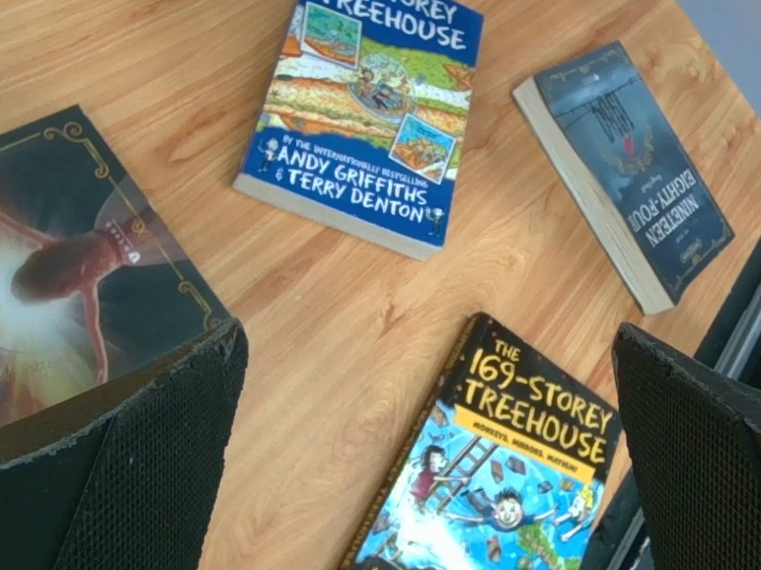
[request] Suppose the image is cut down the middle and the two halves trade places. Would the navy book seen at [586, 101] then sit in the left-hand half?
[reply] Yes
[request] If detections are sorted by top-left-origin y in descending order, which comes first, the blue cartoon-cover book seen at [477, 527] or the navy book seen at [586, 101]?
[reply] The blue cartoon-cover book
